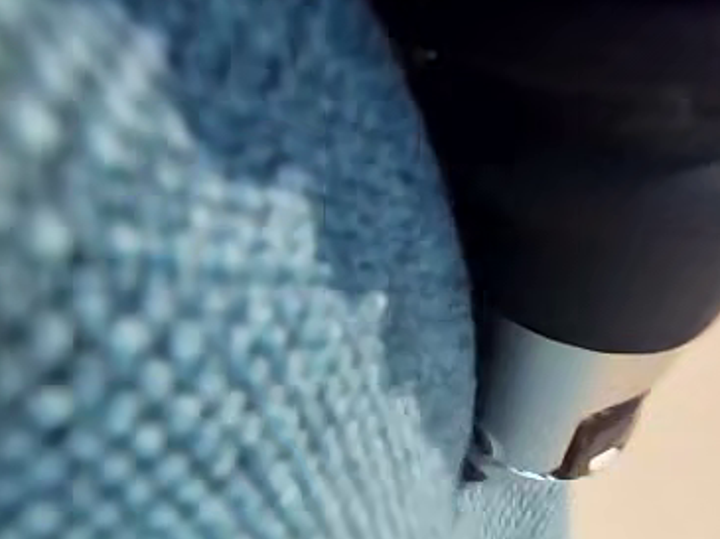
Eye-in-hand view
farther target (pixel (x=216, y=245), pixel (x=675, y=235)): pixel (x=675, y=235)
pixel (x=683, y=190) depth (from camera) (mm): 89
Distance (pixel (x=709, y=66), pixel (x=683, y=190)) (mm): 21
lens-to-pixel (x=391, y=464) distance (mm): 96
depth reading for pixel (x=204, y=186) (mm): 60
